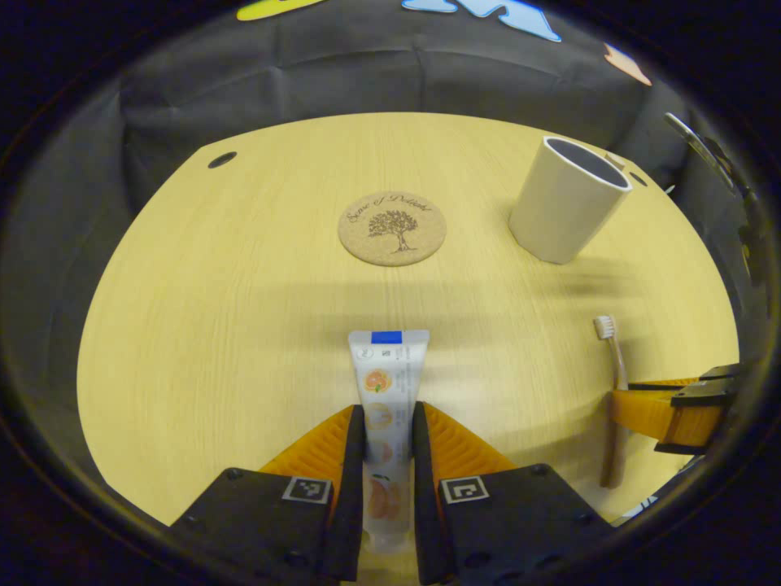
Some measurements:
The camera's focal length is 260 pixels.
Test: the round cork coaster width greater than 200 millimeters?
No
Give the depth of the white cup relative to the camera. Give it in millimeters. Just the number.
162
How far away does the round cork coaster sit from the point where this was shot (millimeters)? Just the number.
277
